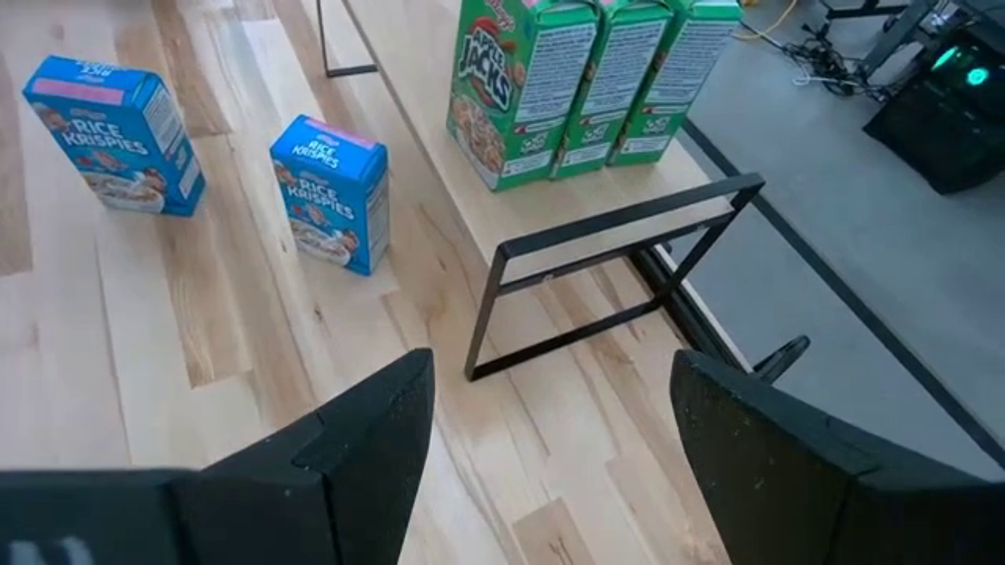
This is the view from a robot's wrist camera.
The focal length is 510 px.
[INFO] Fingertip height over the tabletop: 29 centimeters
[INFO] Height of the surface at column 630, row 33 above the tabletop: 25 centimeters
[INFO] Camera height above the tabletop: 39 centimeters
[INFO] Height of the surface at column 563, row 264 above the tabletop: 14 centimeters
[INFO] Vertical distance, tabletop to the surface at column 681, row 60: 23 centimeters
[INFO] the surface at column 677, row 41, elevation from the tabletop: 25 centimeters
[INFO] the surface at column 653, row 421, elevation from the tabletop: 0 centimeters
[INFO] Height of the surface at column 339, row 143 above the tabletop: 12 centimeters
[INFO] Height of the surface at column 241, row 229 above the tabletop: 0 centimeters
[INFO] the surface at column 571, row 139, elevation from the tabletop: 18 centimeters
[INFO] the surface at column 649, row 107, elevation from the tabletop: 20 centimeters
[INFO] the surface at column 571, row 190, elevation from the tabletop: 14 centimeters
